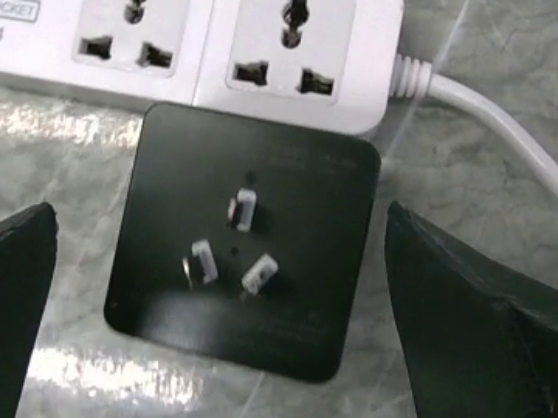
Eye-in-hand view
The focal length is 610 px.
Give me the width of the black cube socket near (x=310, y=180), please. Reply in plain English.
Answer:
About 0.068 m across.
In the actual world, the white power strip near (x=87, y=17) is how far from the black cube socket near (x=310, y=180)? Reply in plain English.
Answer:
It's about 0.087 m.
